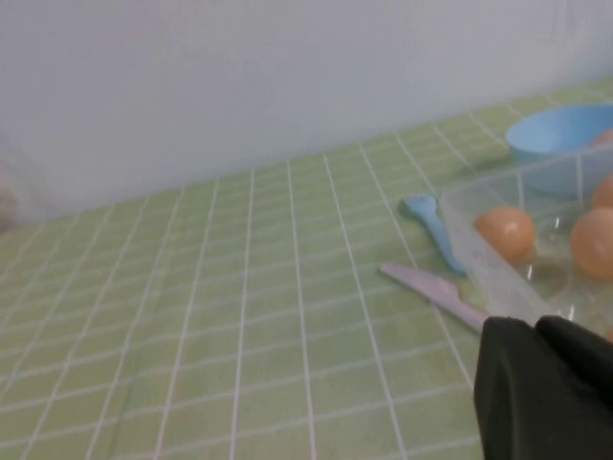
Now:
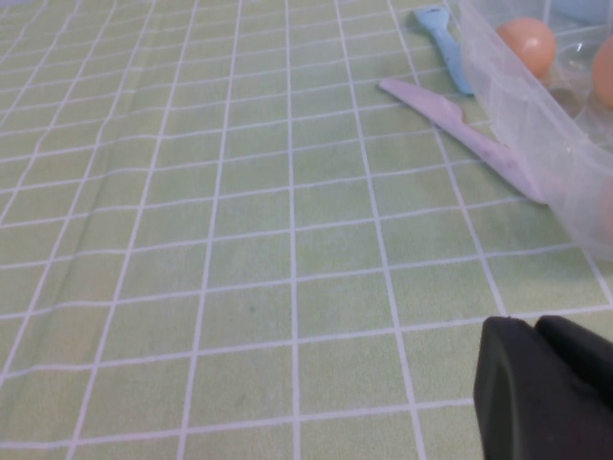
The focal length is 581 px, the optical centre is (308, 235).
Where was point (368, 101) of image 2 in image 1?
[371, 285]
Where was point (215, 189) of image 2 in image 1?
[235, 383]
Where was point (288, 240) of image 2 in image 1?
[308, 431]
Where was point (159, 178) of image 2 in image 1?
[183, 377]
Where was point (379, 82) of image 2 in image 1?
[380, 267]
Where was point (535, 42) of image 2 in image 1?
[514, 226]
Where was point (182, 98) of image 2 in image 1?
[202, 295]
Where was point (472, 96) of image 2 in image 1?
[465, 275]
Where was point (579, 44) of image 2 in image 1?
[557, 219]
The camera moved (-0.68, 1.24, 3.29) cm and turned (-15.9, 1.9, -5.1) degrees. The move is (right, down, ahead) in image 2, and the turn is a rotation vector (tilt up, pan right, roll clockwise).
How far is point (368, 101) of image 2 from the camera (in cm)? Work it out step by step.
In image 1: (371, 285)
Lens distortion: small
Corrected for the turn = (371, 285) rotated by (15.9, -1.9, 5.1) degrees = (355, 127)
Disparity in y = 127 - 101 = 26 px
Pixels from centre = 127 - 235 = -108 px
Depth = (focal length × move down - pixels from centre × move ahead) / disparity = (581 × 1.24 - (-108) × 3.29) / 26 = (720.44 - (-355.32)) / 26 = 1075.76 / 26 = 41.4 cm
